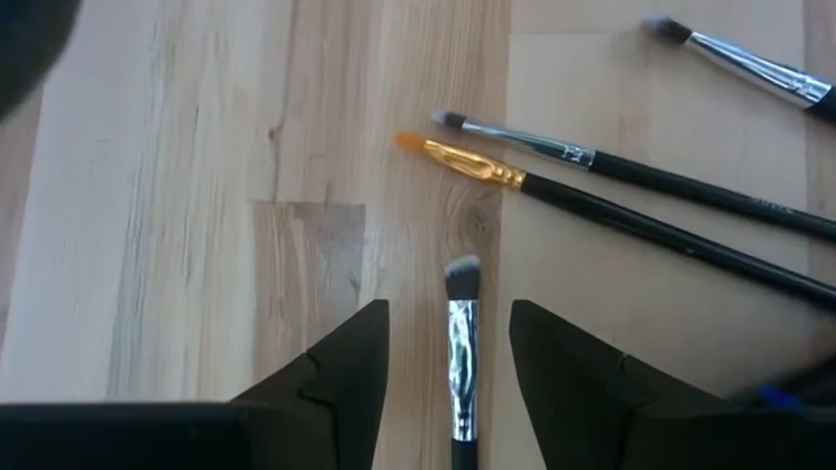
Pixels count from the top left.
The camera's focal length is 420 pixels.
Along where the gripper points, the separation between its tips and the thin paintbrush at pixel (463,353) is 0.013 metres.
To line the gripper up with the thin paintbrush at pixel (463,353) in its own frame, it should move 0.003 metres to the right and 0.022 metres down.
